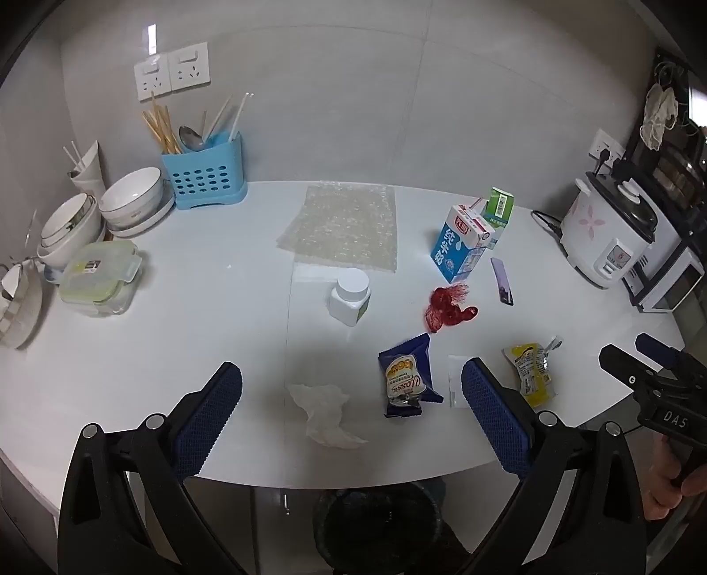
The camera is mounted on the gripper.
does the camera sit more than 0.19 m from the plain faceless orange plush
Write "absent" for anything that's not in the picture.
absent
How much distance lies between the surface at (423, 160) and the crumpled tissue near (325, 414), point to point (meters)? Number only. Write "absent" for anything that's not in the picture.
0.51
